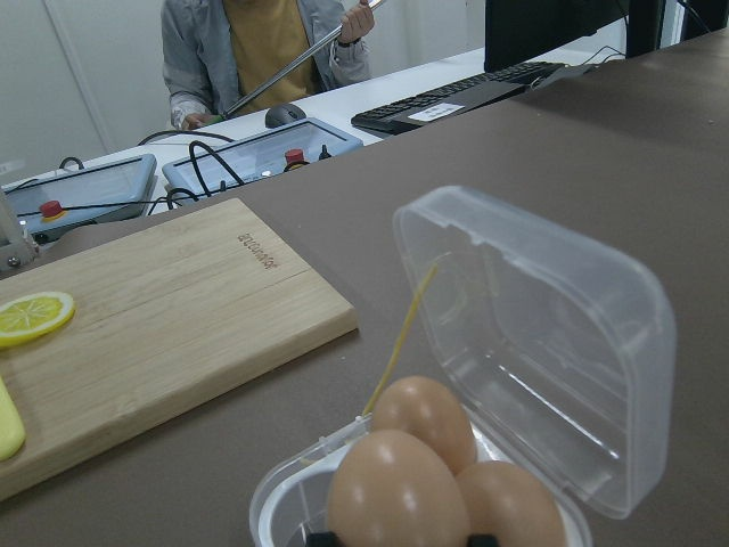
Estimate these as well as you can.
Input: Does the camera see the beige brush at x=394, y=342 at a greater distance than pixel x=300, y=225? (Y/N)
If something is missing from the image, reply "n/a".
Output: n/a
